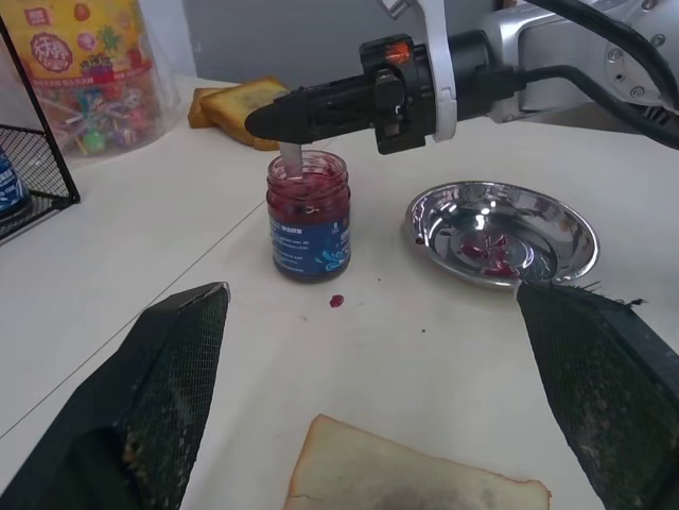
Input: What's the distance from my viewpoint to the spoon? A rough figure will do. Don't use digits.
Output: Twenty-seven centimetres.
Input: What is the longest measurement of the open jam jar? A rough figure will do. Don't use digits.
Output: Nine centimetres.
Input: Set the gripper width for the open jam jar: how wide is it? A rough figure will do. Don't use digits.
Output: Five centimetres.
